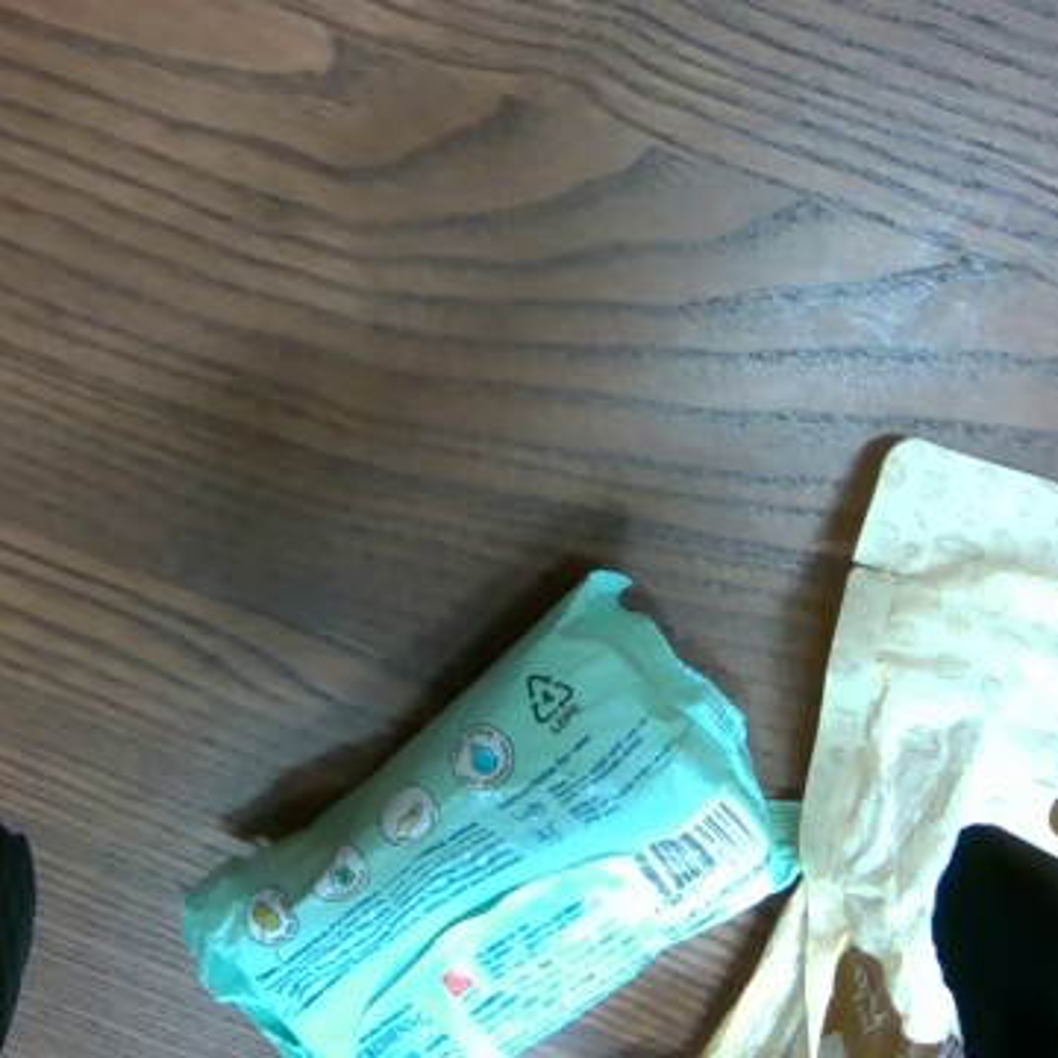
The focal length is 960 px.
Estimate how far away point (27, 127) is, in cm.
20.1
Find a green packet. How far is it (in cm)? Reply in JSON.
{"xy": [562, 833], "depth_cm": 19.3}
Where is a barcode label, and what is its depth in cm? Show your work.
Pixel: (706, 856)
Edge pixels: (655, 886), (754, 823)
Size in the image = sqrt((754 - 655)^2 + (886 - 823)^2) = 117 px
Physical size: about 2.4 cm
Depth = focal length * physical size / size in the image = 960 * 2.4 / 117 = 19.7 cm
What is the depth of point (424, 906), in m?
0.198
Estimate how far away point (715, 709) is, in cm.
20.1
